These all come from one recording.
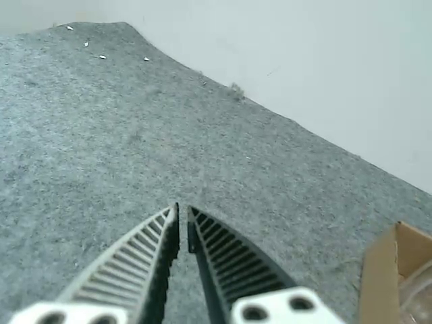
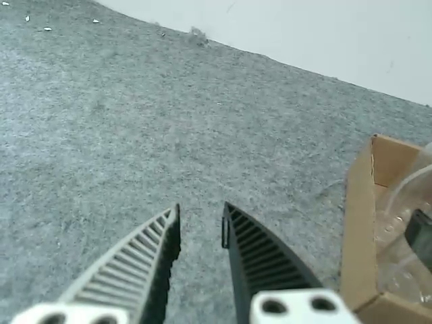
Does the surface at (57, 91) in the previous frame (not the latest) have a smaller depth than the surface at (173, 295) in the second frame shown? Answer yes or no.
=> no
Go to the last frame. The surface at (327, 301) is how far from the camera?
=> approx. 7.5 centimeters
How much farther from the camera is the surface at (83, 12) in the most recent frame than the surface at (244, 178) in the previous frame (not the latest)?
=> 7.9 centimeters
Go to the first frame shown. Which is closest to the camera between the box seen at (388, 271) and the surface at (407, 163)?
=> the box seen at (388, 271)
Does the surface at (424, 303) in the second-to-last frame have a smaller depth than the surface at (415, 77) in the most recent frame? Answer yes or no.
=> yes
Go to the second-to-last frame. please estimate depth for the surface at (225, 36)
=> approx. 48.6 centimeters
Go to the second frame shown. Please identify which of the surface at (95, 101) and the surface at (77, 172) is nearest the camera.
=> the surface at (77, 172)
